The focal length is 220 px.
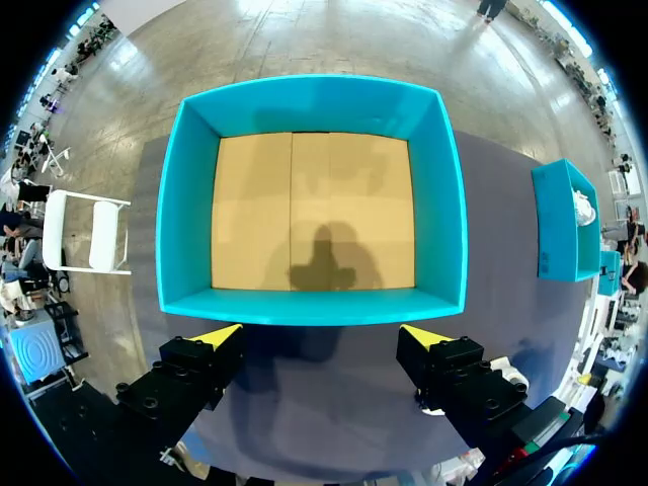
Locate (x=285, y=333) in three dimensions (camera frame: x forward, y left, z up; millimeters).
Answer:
(345, 64, -147)

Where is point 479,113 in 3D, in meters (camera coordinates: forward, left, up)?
(1.120, -1.269, 1.084)

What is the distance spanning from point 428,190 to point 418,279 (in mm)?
145

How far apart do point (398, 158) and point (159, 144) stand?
1.701ft

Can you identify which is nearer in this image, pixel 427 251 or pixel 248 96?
pixel 248 96

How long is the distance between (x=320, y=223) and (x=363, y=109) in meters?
0.195

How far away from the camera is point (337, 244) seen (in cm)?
34.2

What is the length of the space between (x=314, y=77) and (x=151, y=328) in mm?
566

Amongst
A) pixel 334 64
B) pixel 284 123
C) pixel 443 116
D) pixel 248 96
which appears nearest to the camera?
pixel 443 116

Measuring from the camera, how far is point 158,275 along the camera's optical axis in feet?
0.675

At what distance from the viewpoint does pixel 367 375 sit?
345 millimetres

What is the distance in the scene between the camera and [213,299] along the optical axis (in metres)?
0.261

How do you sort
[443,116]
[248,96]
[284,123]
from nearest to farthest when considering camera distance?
[443,116]
[248,96]
[284,123]

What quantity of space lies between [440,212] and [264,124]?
0.310 meters

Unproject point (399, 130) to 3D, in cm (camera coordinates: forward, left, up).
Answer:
(31.5, -13.4, 20.5)

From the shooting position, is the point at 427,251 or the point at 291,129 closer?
the point at 427,251

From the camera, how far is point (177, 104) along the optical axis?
102.5 centimetres

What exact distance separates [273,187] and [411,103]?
0.844ft

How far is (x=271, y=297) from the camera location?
298 millimetres

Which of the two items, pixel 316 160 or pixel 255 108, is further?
pixel 316 160

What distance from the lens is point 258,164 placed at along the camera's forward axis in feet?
1.119

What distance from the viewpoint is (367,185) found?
1.124 feet

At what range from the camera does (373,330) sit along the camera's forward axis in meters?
0.346
